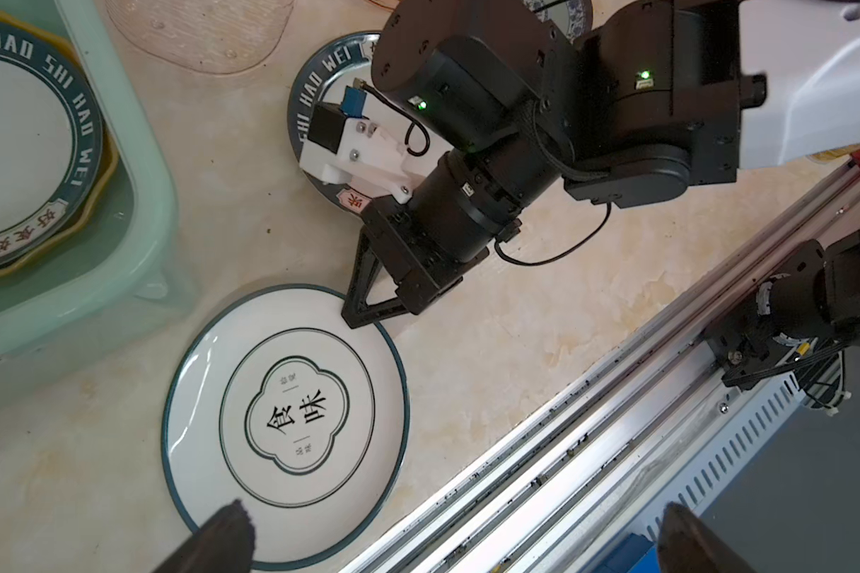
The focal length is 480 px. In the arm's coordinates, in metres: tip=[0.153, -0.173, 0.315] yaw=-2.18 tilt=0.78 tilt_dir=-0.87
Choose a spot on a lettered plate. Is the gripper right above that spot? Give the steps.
Lettered plate: pixel (287, 400)
Spot straight below the gripper: (353, 435)
Error right in the picture ≈ -0.051 m
Error up in the picture ≈ 0.024 m
Picture right, in the arm's axes = (cos(yaw), sin(yaw)) = (cos(-2.18), sin(-2.18)) = (-0.572, -0.820)
Picture up, in the arm's axes = (-sin(yaw), cos(yaw)) = (0.820, -0.572)
Move = error right × picture right + error up × picture up = -0.051 × (-0.572, -0.820) + 0.024 × (0.820, -0.572) = (0.049, 0.028) m
Goal = tip + move = (0.153, -0.173) + (0.049, 0.028) = (0.202, -0.145) m
Length of the move = √(0.049² + 0.028²) = 0.056 m
Lined up (within 0.02 m)? 0.056 ≥ 0.02, so no
